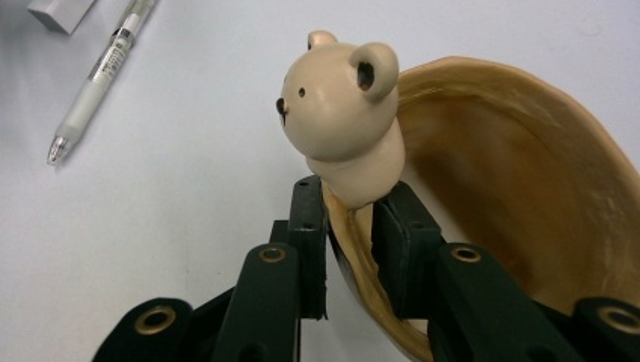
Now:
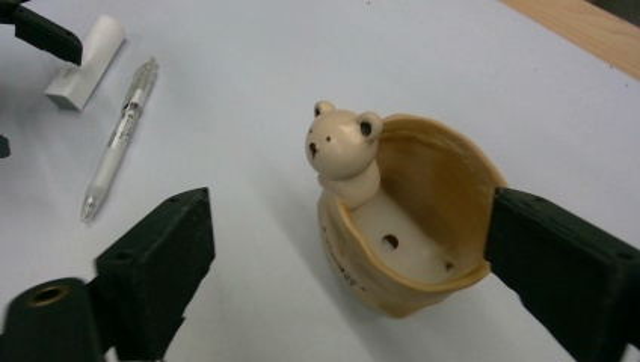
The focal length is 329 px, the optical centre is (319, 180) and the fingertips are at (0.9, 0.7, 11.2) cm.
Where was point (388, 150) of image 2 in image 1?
[433, 115]
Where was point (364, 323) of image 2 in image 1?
[360, 341]
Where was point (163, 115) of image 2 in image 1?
[159, 48]
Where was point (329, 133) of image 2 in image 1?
[305, 82]
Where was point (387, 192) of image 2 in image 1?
[425, 182]
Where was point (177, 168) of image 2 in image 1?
[163, 113]
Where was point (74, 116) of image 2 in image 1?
[62, 40]
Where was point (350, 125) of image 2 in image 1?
[342, 69]
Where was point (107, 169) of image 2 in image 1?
[83, 106]
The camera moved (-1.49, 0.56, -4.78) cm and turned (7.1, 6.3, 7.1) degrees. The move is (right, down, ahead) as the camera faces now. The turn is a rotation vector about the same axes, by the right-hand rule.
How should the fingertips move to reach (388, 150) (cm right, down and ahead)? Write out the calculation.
Match in image 1: (433, 115)
Lens distortion: small
Without the rotation = (433, 115) rotated by (-7.1, -6.3, -7.1) degrees = (386, 147)
Disparity in y = 147 - 150 = -3 px, too small to triangulate
Estimated depth ≈ 16.4 cm
Right of the camera = (x - centre x) * depth / focal length = (388 - 319) * 16.4 / 329 = 3.4 cm
Down from the camera = (y - centre y) * depth / focal length = (150 - 180) * 16.4 / 329 = -1.5 cm
Offset = (right, down, depth) - fingertips = (3.4, -1.5, 16.4) - (0.9, 0.7, 11.2) = (2.5, -2.2, 5.2) cm
Would closing now pinch that exact spot? no
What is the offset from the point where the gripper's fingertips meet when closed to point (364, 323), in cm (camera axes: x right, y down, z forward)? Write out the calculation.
Match in image 1: (360, 341)
Lens distortion: small
Without the rotation = (360, 341) rotated by (-7.1, -6.3, -7.1) degrees = (349, 388)
Disparity in y = 388 - 323 = 65 px
Pixels from centre = 388 - 180 = 208 px
Depth = (focal length * move down - pixels from centre * move ahead) / disparity = (329 * 0.56 - 208 * (-4.78)) / 65 = (184.24 - (-994.24)) / 65 = 1178.48 / 65 = 18.1 cm
Right of the camera = (x - centre x) * depth / focal length = (364 - 319) * 18.1 / 329 = 2.5 cm
Down from the camera = (y - centre y) * depth / focal length = (323 - 180) * 18.1 / 329 = 7.9 cm
Offset = (right, down, depth) - fingertips = (2.5, 7.9, 18.1) - (0.9, 0.7, 11.2) = (1.6, 7.2, 6.9) cm
Would closing now pinch that exact spot? no
